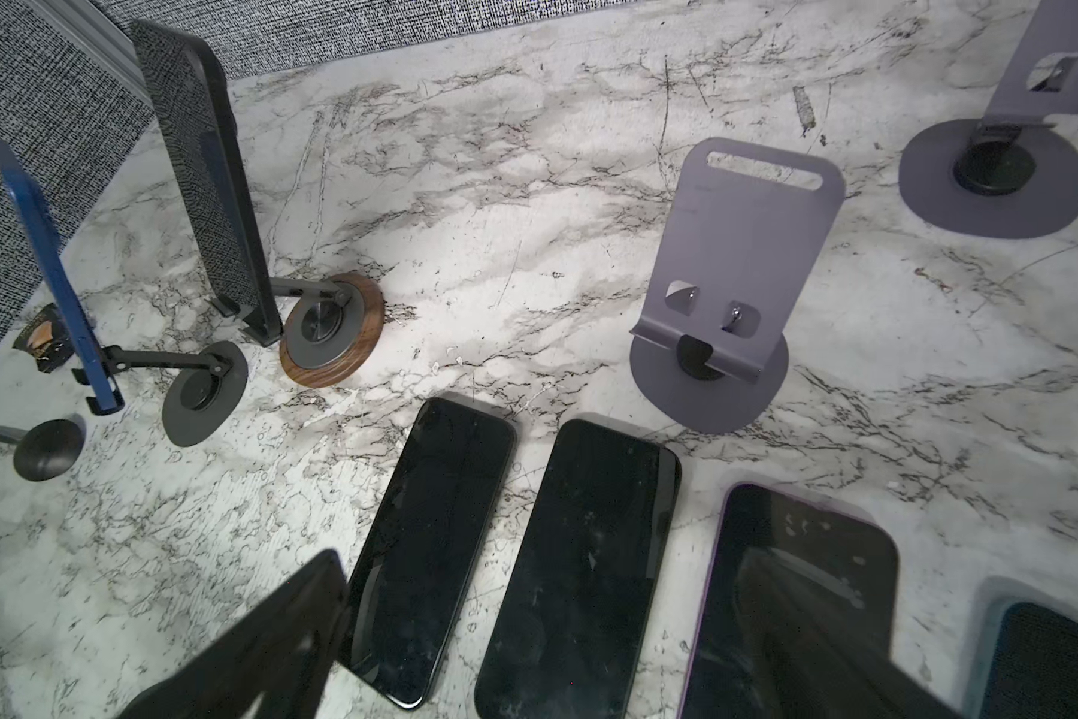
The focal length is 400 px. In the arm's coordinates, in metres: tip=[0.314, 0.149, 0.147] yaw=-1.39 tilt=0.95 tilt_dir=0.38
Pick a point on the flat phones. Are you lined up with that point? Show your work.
Flat phones: at (583, 561)
Where the gripper would land, going straight down: (612, 574)
Error right in the image ≈ -0.015 m
Error up in the image ≈ 0.005 m
Image right, in the arm's axes = (cos(yaw), sin(yaw)) = (cos(-1.39), sin(-1.39)) = (0.180, -0.984)
Image up, in the arm's axes = (-sin(yaw), cos(yaw)) = (0.984, 0.180)
Move = error right * image right + error up * image up = -0.015 * (0.180, -0.984) + 0.005 * (0.984, 0.180) = (0.002, 0.016) m
Target = tip + move = (0.314, 0.149) + (0.002, 0.016) = (0.316, 0.165) m
Distance to move = sqrt(0.002^2 + 0.016^2) = 0.016 m
Lined up (within 0.02 m)? 0.016 < 0.02, so yes
